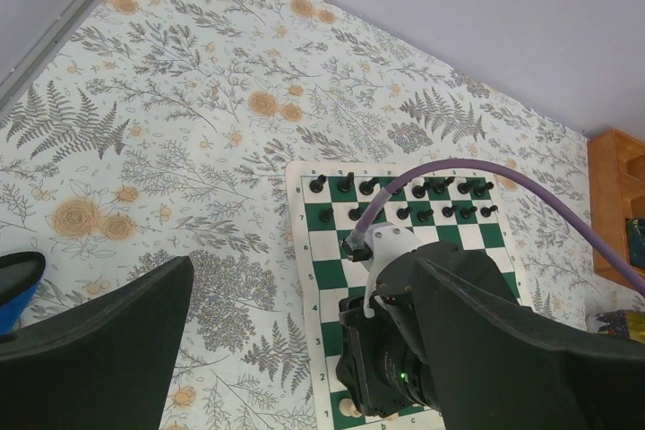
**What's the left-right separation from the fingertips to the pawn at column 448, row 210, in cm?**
19.6 right

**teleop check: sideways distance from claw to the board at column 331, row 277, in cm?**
2.9 right

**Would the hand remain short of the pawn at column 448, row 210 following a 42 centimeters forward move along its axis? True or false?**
false

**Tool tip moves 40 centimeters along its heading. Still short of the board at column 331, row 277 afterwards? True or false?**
false

